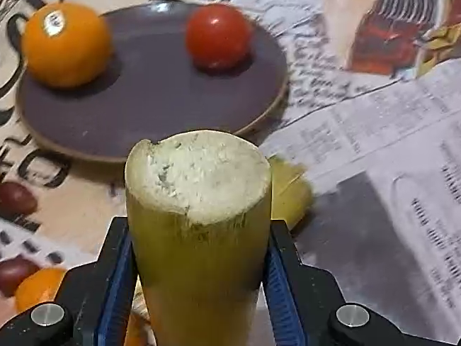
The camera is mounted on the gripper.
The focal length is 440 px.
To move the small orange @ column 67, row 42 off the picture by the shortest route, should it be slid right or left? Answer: Left.
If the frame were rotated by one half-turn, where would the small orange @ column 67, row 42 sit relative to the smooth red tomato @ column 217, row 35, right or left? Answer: Right.
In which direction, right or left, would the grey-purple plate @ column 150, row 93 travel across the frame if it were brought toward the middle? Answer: Right.
